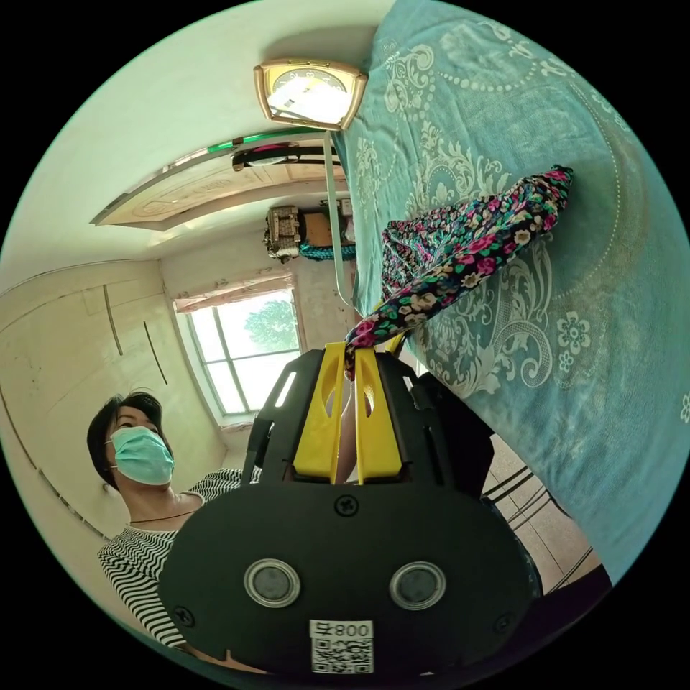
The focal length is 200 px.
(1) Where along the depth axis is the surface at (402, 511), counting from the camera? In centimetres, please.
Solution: Roughly 4.3 centimetres
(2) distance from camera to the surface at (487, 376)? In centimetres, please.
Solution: Roughly 23.5 centimetres
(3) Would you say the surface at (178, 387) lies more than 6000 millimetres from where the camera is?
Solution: No
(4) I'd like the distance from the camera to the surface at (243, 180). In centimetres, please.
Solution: Roughly 113.3 centimetres
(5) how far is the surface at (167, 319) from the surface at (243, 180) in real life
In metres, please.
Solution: Roughly 2.787 metres
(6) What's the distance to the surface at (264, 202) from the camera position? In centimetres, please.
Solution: Roughly 159.0 centimetres
